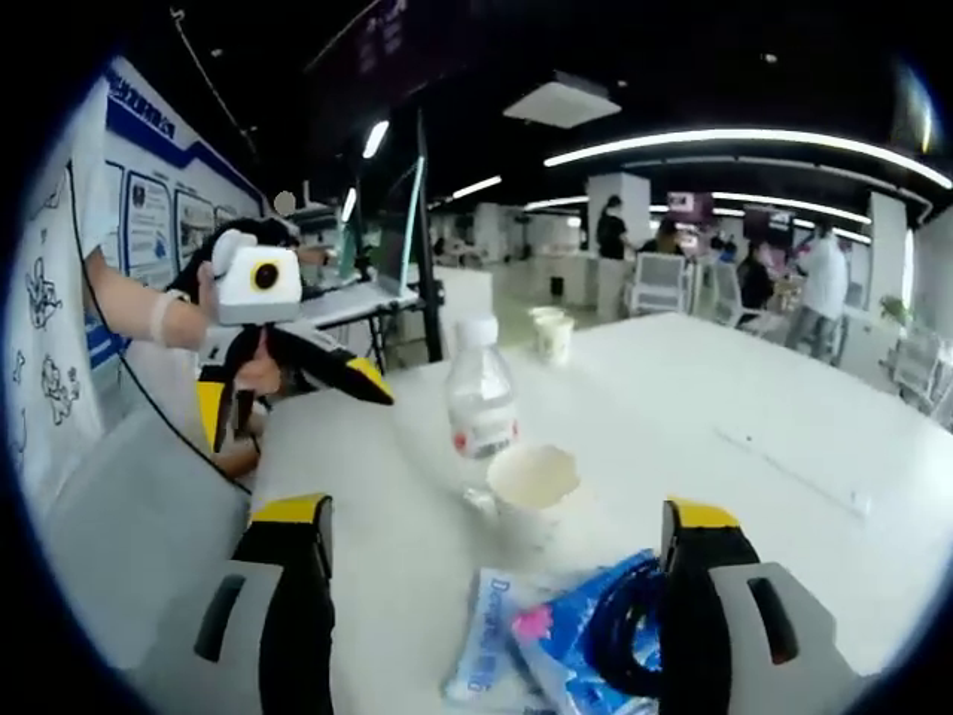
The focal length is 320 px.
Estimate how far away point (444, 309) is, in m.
1.965
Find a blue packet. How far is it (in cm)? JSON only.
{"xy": [551, 629], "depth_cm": 14.7}
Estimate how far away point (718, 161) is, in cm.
313.6
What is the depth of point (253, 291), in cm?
19.3
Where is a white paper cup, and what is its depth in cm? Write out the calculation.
Position in the image: (554, 331)
Endpoints: (555, 318), (555, 364)
Size in the image = 364 - 318 = 46 px
Real size ≈ 8.7 cm
Distance = focal length · real size / size in the image = 320 · 8.7 / 46 = 60.5 cm
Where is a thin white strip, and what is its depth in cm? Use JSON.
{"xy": [703, 134], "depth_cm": 221.6}
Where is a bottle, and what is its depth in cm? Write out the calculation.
Position in the image: (481, 398)
Endpoints: (449, 407), (514, 398)
Size in the image = √((514 - 449)² + (407 - 398)²) = 66 px
Real size ≈ 5.2 cm
Distance = focal length · real size / size in the image = 320 · 5.2 / 66 = 25.2 cm
